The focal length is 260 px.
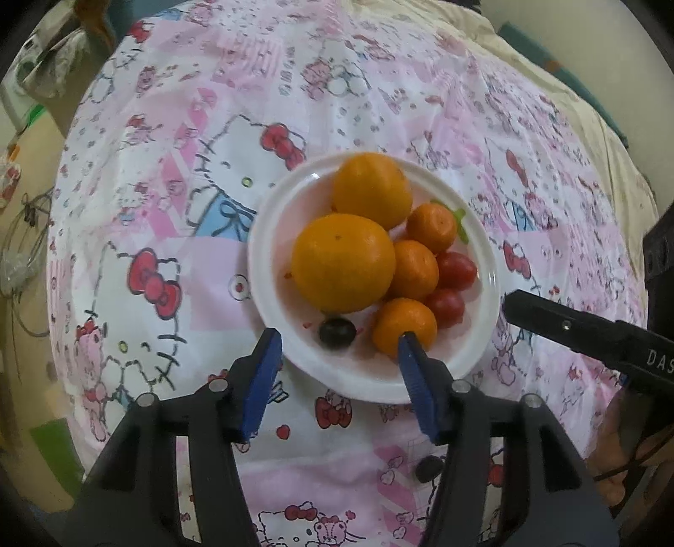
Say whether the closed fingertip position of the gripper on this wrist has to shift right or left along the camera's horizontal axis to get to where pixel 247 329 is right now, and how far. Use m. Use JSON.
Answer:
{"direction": "left", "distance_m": 0.055}

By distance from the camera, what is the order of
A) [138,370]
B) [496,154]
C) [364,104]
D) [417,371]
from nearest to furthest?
[417,371] → [138,370] → [364,104] → [496,154]

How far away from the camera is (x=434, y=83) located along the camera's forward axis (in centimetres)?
30.2

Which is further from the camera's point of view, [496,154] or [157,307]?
[496,154]

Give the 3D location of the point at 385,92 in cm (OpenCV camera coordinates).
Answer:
(6.3, -23.7, 28.5)

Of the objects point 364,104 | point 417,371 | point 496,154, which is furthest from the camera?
point 496,154

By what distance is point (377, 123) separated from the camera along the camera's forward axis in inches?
9.13

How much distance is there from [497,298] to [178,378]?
0.778 ft

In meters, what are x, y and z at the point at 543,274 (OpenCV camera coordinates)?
(0.237, 0.005, 0.231)

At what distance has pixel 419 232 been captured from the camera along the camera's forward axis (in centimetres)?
19.0

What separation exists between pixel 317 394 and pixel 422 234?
0.449 ft

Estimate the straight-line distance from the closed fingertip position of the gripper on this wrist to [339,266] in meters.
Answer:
0.04

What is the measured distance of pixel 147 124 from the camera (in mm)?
163

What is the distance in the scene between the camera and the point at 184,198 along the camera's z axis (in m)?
0.16

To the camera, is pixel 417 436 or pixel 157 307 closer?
pixel 157 307

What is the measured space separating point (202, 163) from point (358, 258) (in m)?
0.14

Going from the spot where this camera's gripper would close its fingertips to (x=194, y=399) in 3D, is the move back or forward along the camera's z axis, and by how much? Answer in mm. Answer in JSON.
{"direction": "back", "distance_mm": 66}

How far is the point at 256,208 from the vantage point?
18.4 centimetres

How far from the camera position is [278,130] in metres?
0.21

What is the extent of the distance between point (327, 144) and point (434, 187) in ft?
0.34

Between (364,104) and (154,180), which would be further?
(364,104)

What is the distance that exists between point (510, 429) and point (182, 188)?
8.86 inches

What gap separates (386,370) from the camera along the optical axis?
16.3cm

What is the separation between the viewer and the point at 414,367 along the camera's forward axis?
9.3 centimetres

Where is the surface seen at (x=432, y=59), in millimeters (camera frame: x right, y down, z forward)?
(166, -372, 322)

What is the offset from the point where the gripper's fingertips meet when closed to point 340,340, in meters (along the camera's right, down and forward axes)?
(0.001, 0.009, 0.028)

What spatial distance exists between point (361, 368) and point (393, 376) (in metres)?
0.02
